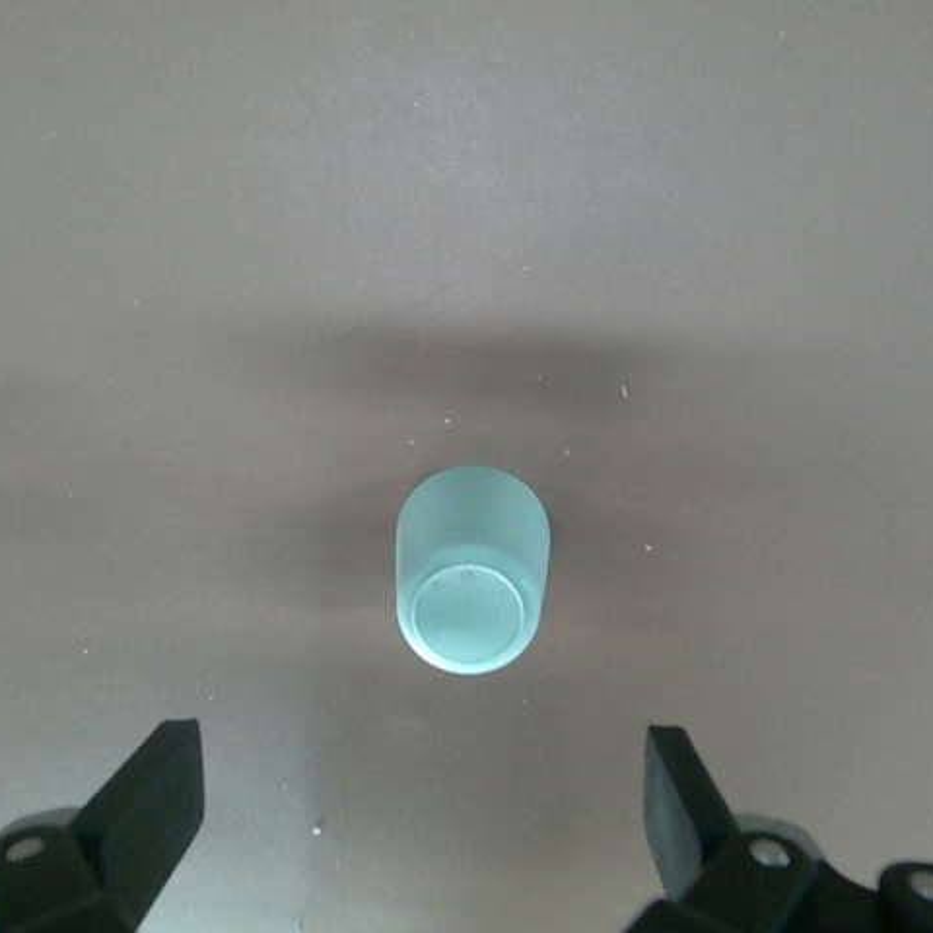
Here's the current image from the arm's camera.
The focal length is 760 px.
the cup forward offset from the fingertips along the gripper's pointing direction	12.7 centimeters
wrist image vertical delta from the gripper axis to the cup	Up by 0.6 centimeters
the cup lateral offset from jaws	Right by 0.8 centimeters
